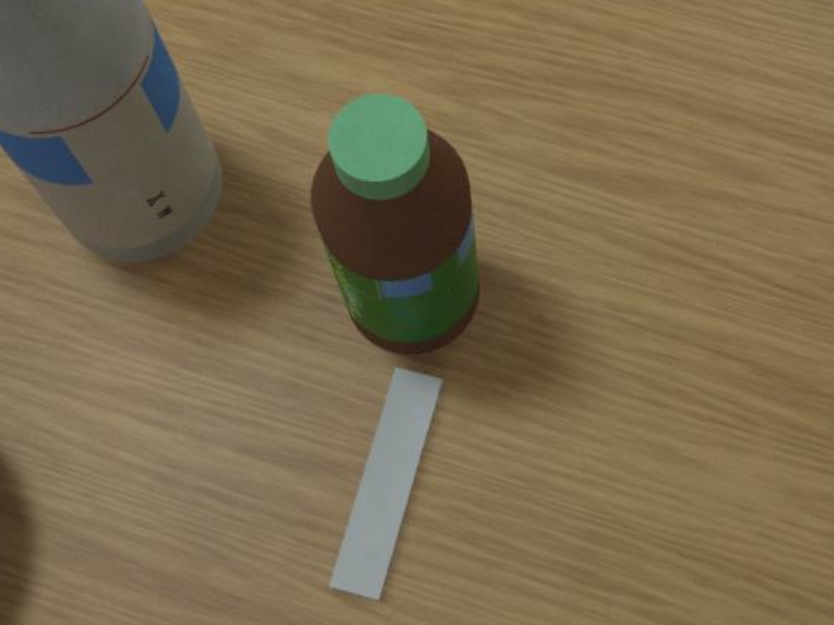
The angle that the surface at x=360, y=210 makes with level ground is 62 deg.
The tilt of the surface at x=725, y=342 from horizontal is 0 deg.
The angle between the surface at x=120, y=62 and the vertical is 0 deg.
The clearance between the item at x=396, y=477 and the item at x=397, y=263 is 0.7 cm.
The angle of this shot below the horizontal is 69 deg.
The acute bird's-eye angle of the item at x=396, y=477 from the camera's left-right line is 74 deg.
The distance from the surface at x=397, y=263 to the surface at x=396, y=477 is 10.0 cm.
